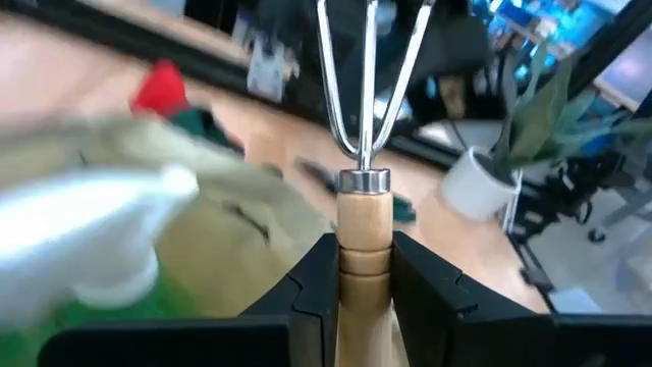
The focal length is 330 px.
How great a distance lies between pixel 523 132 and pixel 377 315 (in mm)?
426

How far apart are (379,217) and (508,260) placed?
0.464 metres

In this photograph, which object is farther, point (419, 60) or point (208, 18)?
point (208, 18)

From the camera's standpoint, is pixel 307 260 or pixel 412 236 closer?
pixel 307 260

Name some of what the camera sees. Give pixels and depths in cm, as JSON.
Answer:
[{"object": "hand rake", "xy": [364, 194], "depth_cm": 9.7}]

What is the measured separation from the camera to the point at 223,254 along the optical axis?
12.2cm

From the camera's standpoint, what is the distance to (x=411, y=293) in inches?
3.12

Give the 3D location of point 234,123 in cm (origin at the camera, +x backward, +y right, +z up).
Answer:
(-41.4, -11.8, 7.9)

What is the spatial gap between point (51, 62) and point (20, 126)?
0.359ft

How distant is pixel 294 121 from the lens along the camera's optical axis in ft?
1.572

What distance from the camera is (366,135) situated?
0.326ft

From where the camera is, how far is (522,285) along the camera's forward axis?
446mm

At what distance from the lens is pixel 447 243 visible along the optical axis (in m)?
0.439

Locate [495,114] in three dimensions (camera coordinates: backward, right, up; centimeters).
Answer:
(-16.9, 8.6, 3.7)

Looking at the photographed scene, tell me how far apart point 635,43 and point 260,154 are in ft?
1.837

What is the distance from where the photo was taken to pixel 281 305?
0.062 meters

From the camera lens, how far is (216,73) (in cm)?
44.6

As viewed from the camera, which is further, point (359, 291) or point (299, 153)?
point (299, 153)
